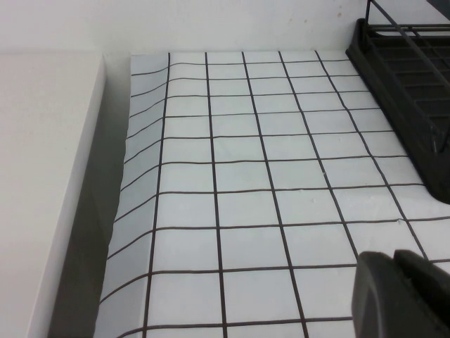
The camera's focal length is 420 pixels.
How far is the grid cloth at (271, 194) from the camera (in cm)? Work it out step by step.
True size ≈ 27.7 cm
Edges: (120, 194), (429, 194)
Size in the image = 429 − 120 = 309 px
Distance from the camera = focal length × true size ÷ size in the image = 420 × 27.7 ÷ 309 = 37.7 cm
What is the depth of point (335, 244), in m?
0.336
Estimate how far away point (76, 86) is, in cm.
49.3
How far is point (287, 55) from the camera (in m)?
0.571
